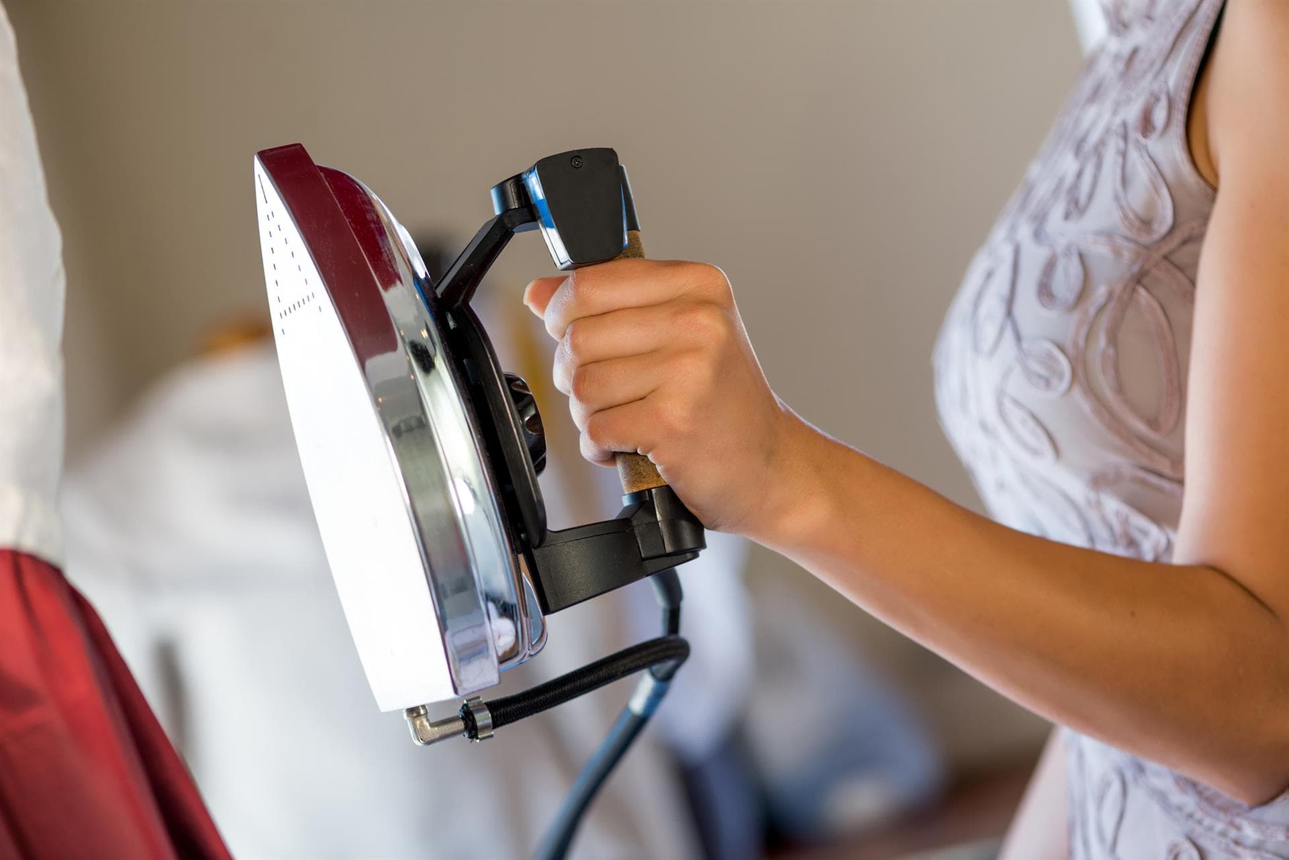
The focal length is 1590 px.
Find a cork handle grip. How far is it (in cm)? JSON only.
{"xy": [637, 464], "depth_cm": 75.7}
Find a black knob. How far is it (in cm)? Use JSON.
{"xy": [529, 421], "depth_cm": 76.0}
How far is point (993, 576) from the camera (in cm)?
80.3
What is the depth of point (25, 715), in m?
0.744
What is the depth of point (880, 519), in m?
0.794
